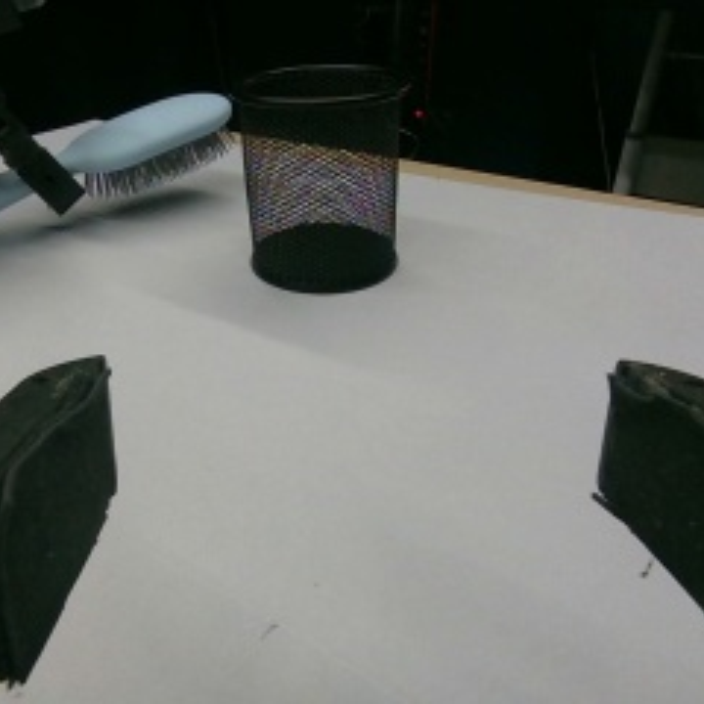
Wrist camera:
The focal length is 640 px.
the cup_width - 3.0 in.
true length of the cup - 5.0 in.
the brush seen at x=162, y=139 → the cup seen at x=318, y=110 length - 6.2 in.
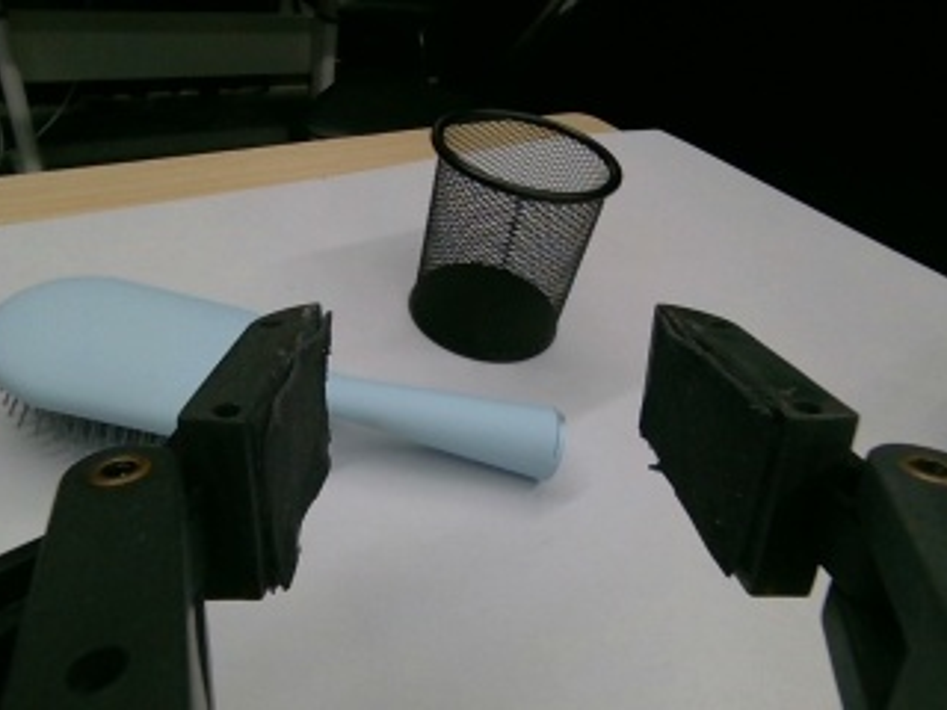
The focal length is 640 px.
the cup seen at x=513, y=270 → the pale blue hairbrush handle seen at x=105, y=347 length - 6.7 in.
